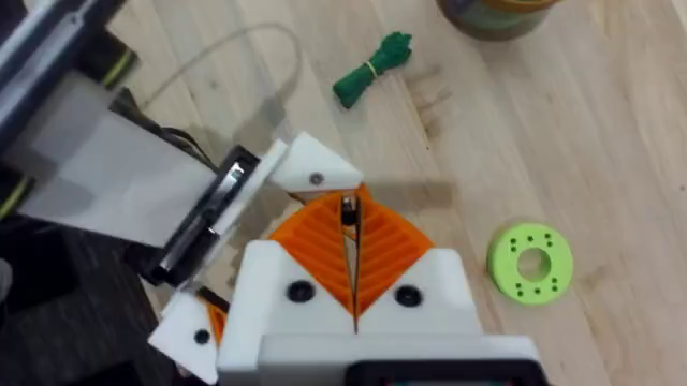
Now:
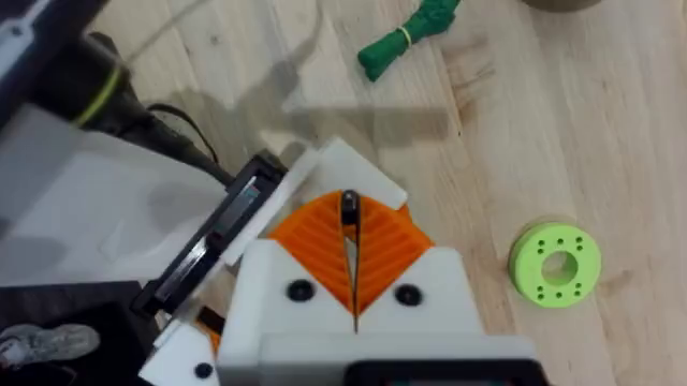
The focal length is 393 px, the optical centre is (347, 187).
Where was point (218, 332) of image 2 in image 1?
[211, 302]
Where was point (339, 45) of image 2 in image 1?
[317, 81]
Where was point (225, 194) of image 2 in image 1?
[214, 176]
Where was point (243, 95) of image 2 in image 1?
[238, 128]
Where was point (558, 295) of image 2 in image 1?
[537, 291]
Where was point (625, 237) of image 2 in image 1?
[593, 233]
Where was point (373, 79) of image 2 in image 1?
[347, 107]
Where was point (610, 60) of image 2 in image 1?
[551, 77]
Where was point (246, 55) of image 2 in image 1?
[240, 95]
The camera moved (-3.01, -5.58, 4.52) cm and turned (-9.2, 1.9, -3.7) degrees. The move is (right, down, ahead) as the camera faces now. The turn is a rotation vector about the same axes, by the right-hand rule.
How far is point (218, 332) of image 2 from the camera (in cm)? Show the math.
In image 1: (211, 302)
Lens distortion: small
Corrected for the turn = (211, 302) rotated by (9.2, -1.9, 3.7) degrees = (196, 228)
Parallax in y = 228 - 332 = -104 px
Pixels from centre = 228 - 187 = 41 px
Depth = (focal length · move down - pixels from centre · move ahead) / parallax = (393 · (-5.58) - 41 · 4.52) / (-104) = (-2192.94 - 185.32) / (-104) = -2378.26 / (-104) = 22.9 cm
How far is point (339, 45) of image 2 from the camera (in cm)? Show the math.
In image 1: (317, 81)
Lens distortion: small
Corrected for the turn = (317, 81) rotated by (9.2, -1.9, 3.7) degrees = (311, 7)
Parallax in y = 7 - 45 = -38 px
Pixels from centre = 7 - 187 = -180 px
Depth = (focal length · move down - pixels from centre · move ahead) / parallax = (393 · (-5.58) - (-180) · 4.52) / (-38) = (-2192.94 - (-813.6)) / (-38) = -1379.34 / (-38) = 36.3 cm
